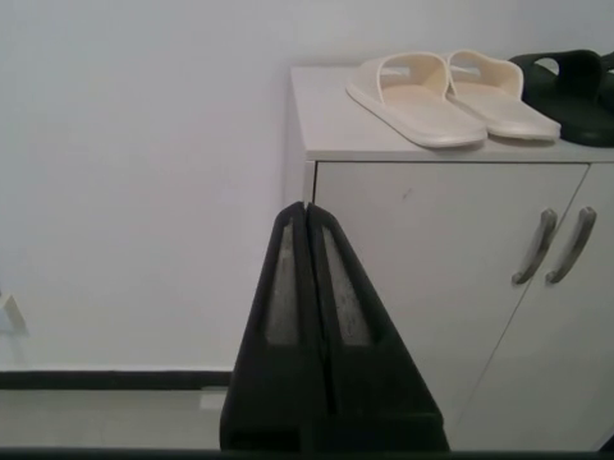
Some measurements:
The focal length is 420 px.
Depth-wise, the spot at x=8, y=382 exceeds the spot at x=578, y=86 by 0.36 m.
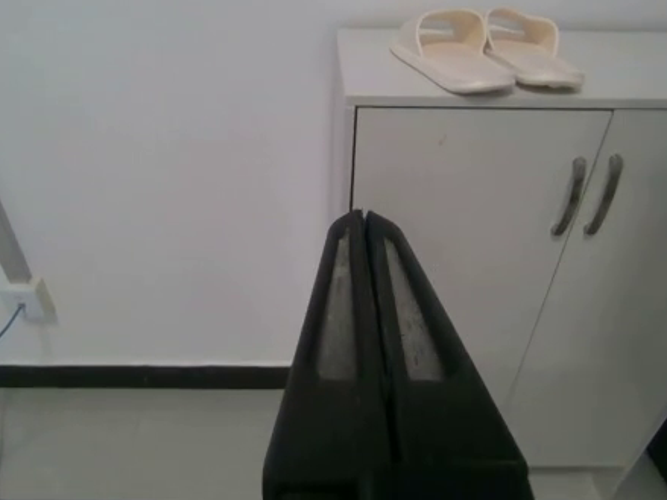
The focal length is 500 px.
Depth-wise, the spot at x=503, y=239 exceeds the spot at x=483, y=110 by 0.08 m.
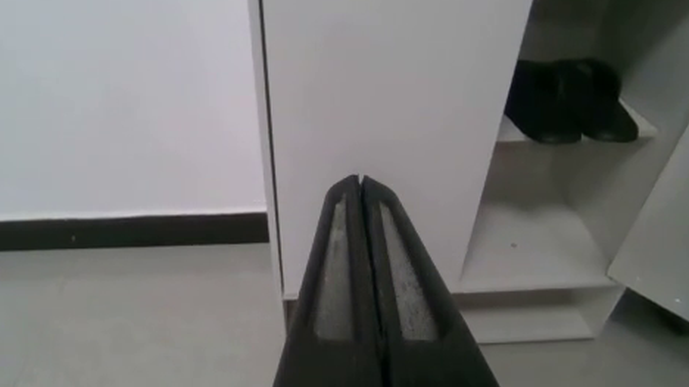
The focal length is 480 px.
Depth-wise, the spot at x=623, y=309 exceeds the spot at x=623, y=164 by 0.15 m.
